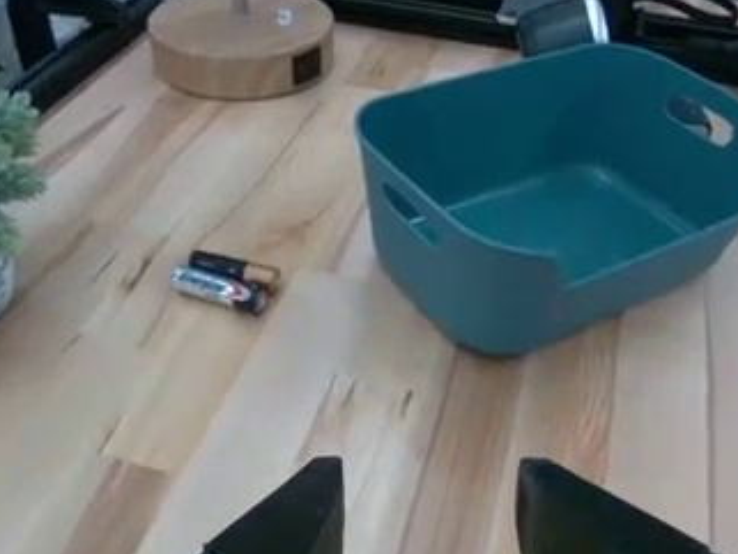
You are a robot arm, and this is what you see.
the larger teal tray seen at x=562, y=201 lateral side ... Right.
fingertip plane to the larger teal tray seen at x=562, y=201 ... 36.8 cm.
